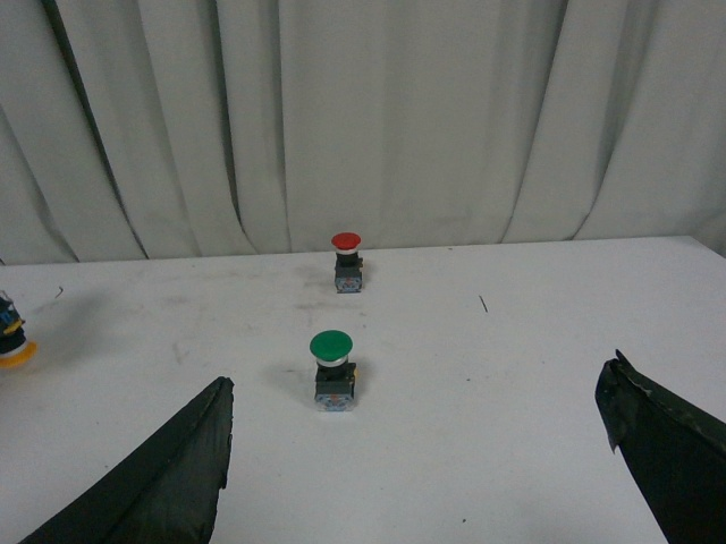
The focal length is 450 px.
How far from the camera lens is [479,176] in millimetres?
647

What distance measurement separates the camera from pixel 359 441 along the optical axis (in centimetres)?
40.4

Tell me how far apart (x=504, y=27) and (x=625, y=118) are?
0.702 ft

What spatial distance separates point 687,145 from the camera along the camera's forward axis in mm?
631

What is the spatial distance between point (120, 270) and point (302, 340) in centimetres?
34.8

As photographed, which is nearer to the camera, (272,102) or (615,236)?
(272,102)

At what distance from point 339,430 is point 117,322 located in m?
0.341

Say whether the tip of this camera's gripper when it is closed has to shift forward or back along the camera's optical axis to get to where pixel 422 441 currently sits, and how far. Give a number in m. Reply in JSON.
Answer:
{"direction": "forward", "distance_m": 0.301}

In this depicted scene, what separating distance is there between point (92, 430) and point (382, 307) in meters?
0.340

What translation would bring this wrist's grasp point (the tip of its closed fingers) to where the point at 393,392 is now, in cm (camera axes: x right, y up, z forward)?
(2.2, -9.3, 35.4)

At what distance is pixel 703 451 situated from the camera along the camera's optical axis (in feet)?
0.240

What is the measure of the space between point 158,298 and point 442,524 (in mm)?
466

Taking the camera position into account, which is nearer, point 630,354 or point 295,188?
point 630,354

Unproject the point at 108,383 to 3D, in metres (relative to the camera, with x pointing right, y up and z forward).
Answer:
(-0.272, -0.113, 0.478)

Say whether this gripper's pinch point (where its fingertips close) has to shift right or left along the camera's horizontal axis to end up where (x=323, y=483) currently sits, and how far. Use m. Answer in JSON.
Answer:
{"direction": "left", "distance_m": 0.040}

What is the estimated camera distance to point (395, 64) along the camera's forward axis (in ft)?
1.821

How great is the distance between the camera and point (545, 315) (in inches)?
21.97

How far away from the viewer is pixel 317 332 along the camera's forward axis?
0.542 m

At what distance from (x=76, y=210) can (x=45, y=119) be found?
0.130 m

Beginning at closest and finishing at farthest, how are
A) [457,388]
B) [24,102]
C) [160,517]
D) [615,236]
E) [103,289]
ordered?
[160,517], [457,388], [24,102], [103,289], [615,236]

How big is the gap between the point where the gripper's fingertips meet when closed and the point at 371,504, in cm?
29.6

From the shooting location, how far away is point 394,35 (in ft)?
1.764

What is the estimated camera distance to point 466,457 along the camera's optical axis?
0.386 m

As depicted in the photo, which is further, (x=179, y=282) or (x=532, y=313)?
(x=179, y=282)

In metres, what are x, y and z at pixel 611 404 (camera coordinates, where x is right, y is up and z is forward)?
(0.054, -0.028, 0.097)

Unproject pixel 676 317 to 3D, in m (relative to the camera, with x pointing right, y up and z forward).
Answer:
(0.383, -0.049, 0.548)

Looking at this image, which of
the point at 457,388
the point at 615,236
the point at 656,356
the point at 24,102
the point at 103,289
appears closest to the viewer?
the point at 457,388
